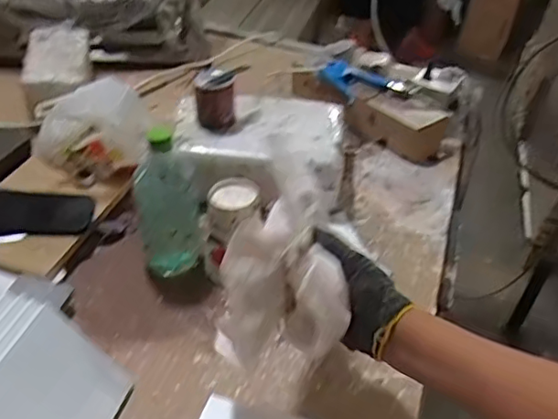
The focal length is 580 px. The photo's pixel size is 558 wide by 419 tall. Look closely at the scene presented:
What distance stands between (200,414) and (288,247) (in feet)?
0.689

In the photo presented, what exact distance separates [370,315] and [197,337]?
9.91 inches

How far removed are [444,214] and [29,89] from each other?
74.2cm

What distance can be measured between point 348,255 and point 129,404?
11.54 inches

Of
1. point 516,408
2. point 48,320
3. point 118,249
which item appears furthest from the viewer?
point 118,249

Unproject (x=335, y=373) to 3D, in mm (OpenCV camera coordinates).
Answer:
(66, 192, 672)

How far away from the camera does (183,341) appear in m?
0.698

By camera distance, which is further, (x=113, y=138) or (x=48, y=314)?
(x=113, y=138)

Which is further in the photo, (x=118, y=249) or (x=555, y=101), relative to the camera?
(x=555, y=101)

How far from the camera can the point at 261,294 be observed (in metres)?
0.550

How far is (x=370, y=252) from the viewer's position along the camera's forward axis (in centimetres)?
83.3

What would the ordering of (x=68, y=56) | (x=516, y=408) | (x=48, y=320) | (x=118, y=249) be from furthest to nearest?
(x=68, y=56)
(x=118, y=249)
(x=48, y=320)
(x=516, y=408)

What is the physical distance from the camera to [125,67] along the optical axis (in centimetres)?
126.0

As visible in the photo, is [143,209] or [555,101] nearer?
[143,209]

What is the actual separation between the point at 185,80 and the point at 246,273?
0.742 meters

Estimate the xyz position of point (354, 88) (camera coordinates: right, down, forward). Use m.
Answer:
(0.140, -0.225, 1.070)

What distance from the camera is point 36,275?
74.1 centimetres

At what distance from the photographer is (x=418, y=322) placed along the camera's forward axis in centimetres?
52.6

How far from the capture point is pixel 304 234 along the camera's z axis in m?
0.562

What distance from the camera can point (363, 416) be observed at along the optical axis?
2.093 feet

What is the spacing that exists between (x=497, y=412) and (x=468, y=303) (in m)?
1.194

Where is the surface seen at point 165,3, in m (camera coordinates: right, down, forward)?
(-0.297, -0.538, 1.504)

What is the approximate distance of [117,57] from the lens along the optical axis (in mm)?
1280
